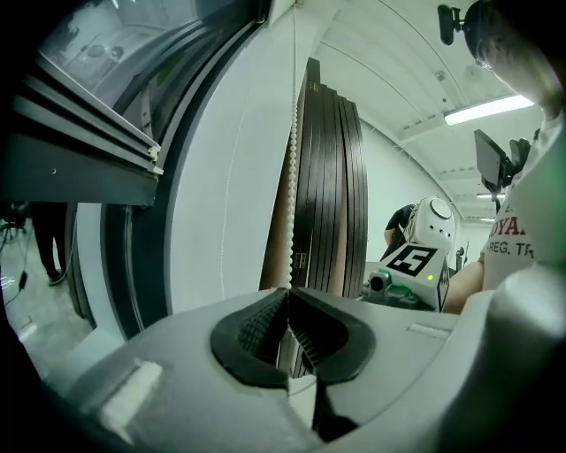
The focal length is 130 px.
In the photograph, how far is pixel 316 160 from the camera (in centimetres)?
41.5

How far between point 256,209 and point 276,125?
0.238 metres

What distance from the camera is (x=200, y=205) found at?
0.937 feet

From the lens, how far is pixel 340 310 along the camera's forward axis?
0.210 feet

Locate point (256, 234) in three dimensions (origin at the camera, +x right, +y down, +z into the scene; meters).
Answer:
(-0.070, 0.025, 0.328)

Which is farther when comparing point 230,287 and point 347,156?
point 347,156

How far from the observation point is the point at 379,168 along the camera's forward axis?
1.712m

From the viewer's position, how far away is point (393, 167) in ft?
5.854

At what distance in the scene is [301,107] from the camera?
37.9 centimetres

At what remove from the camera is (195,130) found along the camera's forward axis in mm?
259

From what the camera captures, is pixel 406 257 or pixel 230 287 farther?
pixel 230 287

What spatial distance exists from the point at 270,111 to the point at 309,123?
6.23 inches

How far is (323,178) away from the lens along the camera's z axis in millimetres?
513

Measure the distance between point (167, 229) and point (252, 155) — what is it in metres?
0.274

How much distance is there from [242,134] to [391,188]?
2.390 meters

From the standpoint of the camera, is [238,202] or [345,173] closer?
[238,202]

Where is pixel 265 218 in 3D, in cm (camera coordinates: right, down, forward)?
(-4.6, -1.7, 33.1)

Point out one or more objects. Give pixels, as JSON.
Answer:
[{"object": "chain", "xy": [293, 133]}]
